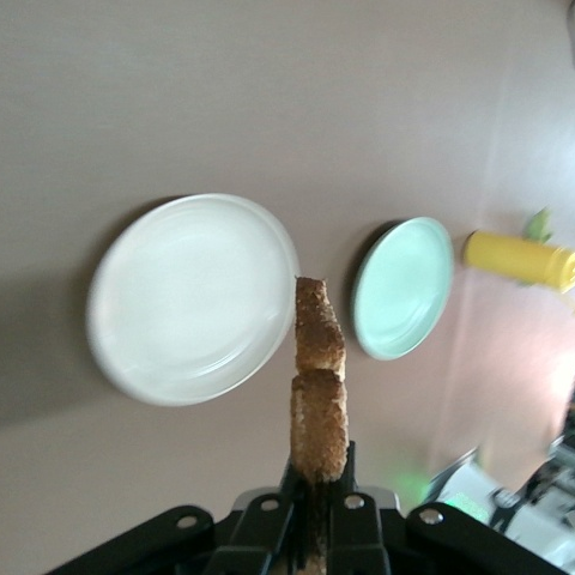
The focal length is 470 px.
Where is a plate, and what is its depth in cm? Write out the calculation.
Location: (191, 306)
Edges: (112, 380), (275, 216)
Span in the image = sqrt((275 - 112)^2 + (380 - 216)^2) = 231 px
Physical span: about 20.6 cm
Depth = focal length * physical span / span in the image = 470 * 20.6 / 231 = 41.9 cm
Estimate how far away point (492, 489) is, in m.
0.927
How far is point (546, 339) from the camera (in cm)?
119.1
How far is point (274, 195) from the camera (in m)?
0.475
